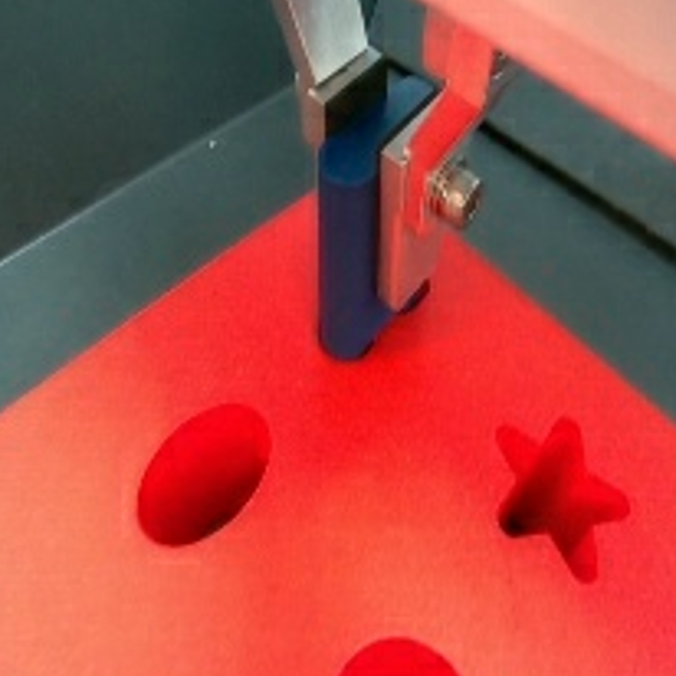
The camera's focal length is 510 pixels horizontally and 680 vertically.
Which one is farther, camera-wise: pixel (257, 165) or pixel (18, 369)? pixel (257, 165)
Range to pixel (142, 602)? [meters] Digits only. 0.114
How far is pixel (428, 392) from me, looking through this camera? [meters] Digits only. 0.149
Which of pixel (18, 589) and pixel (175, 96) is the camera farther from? pixel (175, 96)
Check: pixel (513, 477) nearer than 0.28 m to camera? yes
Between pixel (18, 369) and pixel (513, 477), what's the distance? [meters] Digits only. 0.188
